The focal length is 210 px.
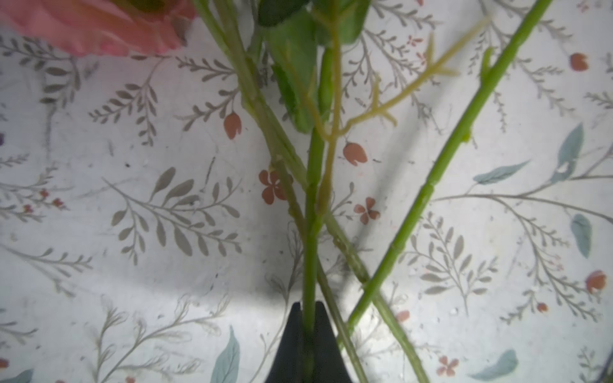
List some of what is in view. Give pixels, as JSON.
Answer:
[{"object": "green stem", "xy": [310, 232]}]

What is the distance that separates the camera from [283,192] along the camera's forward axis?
10.1cm

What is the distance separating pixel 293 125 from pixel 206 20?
0.178 feet

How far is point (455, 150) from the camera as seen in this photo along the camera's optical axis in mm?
102

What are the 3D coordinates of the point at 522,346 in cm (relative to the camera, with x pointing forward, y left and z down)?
(11.6, -11.7, 7.8)

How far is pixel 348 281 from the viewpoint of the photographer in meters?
0.107

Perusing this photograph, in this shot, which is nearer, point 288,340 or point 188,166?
point 288,340

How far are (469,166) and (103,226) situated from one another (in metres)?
0.175

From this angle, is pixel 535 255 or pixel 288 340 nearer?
pixel 288 340

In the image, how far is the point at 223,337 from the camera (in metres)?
0.109

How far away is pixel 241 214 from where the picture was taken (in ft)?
0.334

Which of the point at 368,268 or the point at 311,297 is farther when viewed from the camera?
the point at 368,268

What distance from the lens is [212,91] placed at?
9.5 centimetres

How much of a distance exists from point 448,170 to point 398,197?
0.027 m

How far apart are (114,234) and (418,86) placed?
0.155 m

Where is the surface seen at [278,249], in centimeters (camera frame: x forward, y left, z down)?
(10.4, 1.4, 2.6)

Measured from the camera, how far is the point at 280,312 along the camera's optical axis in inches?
4.26

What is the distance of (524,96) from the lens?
0.100 metres
